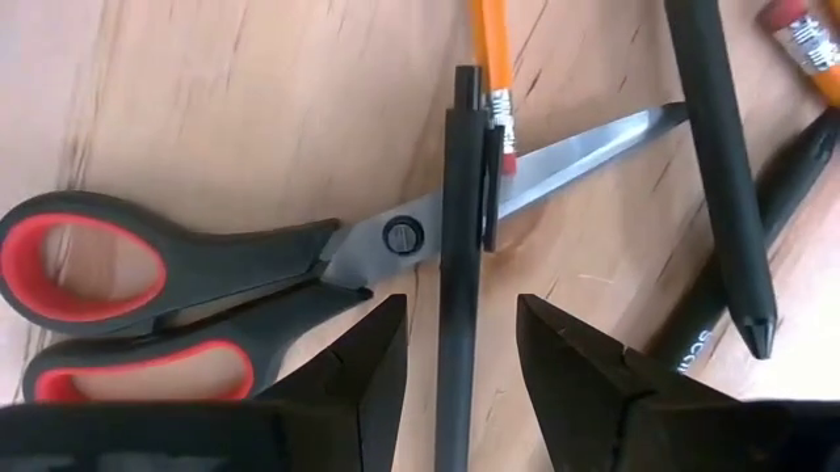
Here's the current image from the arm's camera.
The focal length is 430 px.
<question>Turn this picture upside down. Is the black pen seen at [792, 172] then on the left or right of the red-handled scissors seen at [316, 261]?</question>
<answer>Left</answer>
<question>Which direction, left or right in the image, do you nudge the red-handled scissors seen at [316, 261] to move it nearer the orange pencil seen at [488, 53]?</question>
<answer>Right</answer>
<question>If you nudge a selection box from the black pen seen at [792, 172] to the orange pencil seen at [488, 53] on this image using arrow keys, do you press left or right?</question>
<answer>Left</answer>
